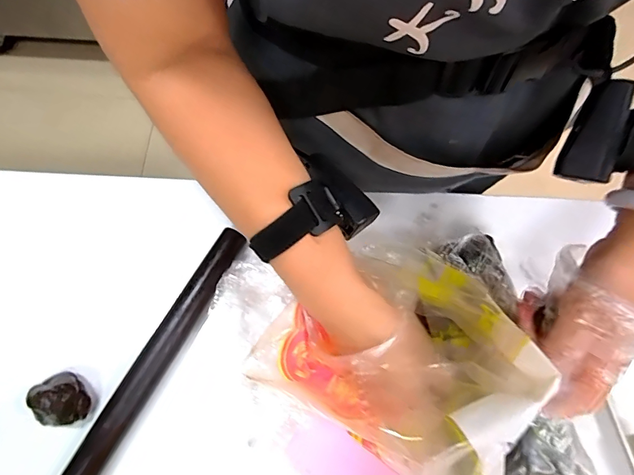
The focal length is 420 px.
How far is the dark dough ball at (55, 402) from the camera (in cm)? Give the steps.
Endpoints: (33, 414), (87, 389)
Actual span: about 4.9 cm
Span in pixels = sqrt((87 - 33)^2 + (414 - 389)^2) = 60 px
Depth = focal length * actual span / span in pixels = 420 * 4.9 / 60 = 34.3 cm
